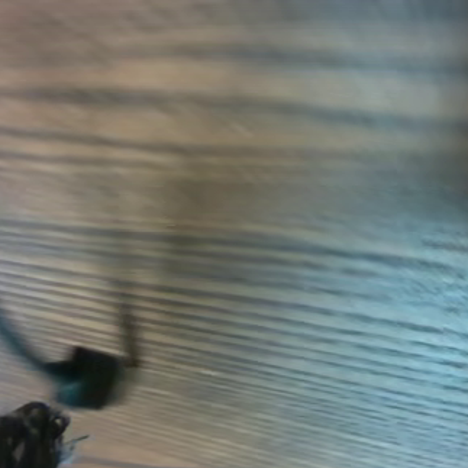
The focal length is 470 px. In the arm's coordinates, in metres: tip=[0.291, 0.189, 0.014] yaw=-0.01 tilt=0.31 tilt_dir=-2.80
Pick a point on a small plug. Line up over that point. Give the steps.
Small plug: pixel (90, 378)
Spot straight below the gripper: (328, 353)
Offset right in the image ≈ -0.080 m
Offset up in the image ≈ -0.034 m
Image right, in the arm's axes = (cos(yaw), sin(yaw)) = (cos(-0.01), sin(-0.01)) = (1.000, -0.010)
Image up, in the arm's axes = (-sin(yaw), cos(yaw)) = (0.010, 1.000)
Move = offset right * image right + offset up * image up = -0.080 * (1.000, -0.010) + (-0.034) * (0.010, 1.000) = (-0.080, -0.033) m
New position = tip + move = (0.291, 0.189) + (-0.080, -0.033) = (0.211, 0.156) m
Length of the move = sqrt((-0.080)^2 + (-0.033)^2) = 0.087 m
Lined up before moving (within 0.02 m)? 0.087 >= 0.02, so no
